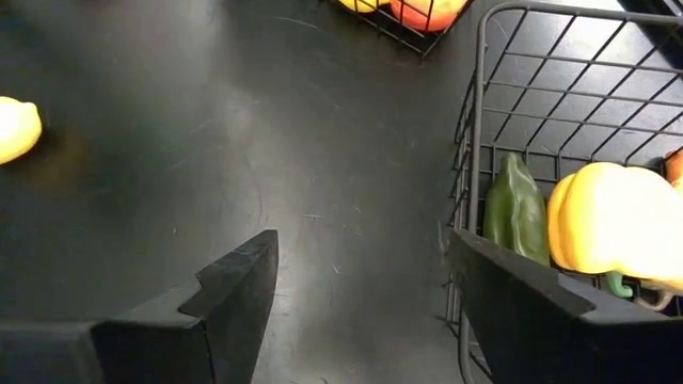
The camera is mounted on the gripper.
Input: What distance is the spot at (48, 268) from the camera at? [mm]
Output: 291 millimetres from the camera.
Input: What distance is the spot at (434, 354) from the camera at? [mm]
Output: 263 millimetres from the camera.
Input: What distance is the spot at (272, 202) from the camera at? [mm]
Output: 303 millimetres from the camera.
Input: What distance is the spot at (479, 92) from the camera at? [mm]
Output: 187 millimetres from the camera.
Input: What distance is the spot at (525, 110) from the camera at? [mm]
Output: 322 millimetres from the camera.
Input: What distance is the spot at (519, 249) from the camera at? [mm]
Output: 250 millimetres from the camera.
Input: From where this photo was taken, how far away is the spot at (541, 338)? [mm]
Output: Maybe 67 millimetres.
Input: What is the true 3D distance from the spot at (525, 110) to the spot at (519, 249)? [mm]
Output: roughly 144 millimetres
